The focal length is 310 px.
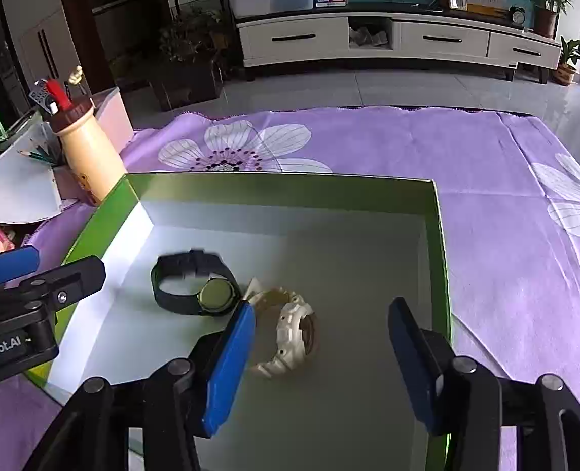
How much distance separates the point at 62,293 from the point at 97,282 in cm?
2.7

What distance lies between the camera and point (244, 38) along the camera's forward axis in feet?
4.827

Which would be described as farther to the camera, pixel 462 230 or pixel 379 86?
pixel 379 86

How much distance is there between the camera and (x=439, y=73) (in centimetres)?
152.0

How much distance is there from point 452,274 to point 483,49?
1.847 m

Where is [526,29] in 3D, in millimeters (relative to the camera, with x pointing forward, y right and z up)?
(1233, 1480, 1340)

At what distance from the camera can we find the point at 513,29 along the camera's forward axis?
116.6cm

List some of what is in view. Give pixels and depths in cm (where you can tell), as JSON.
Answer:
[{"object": "black watch", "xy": [191, 285]}, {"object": "cream watch", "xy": [289, 333], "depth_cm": 18.0}]

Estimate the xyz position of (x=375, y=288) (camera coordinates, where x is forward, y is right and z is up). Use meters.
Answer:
(0.234, 0.066, -0.041)

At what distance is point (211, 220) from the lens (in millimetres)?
290

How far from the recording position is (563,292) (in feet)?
0.634

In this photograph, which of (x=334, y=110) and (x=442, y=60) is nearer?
(x=334, y=110)

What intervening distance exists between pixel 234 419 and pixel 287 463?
0.047 metres

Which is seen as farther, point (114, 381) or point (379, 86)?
point (379, 86)

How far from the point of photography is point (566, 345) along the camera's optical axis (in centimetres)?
16.5

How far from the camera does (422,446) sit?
0.150 metres

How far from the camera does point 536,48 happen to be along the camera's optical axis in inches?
47.61

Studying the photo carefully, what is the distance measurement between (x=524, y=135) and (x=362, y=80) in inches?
53.76
